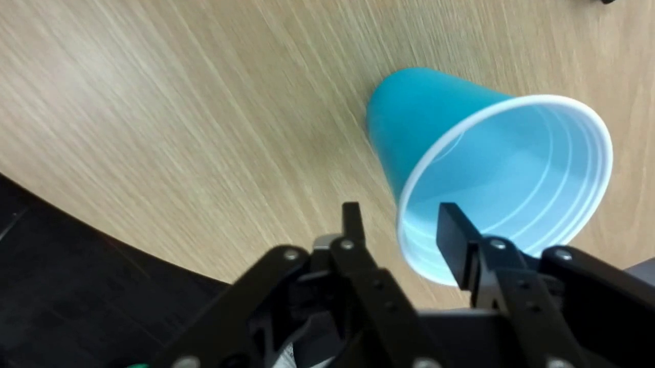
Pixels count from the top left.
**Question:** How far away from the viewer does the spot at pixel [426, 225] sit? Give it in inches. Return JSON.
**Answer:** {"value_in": 7.9}

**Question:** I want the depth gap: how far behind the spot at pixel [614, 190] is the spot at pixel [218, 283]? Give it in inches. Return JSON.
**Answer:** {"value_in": 37.3}

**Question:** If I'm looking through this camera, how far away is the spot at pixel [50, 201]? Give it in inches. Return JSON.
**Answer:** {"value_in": 9.5}

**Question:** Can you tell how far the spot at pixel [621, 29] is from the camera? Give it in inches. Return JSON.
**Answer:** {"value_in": 10.1}

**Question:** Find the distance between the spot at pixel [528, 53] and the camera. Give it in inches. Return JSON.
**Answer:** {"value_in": 9.9}

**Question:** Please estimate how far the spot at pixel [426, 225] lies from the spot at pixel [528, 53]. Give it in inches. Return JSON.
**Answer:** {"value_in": 5.7}

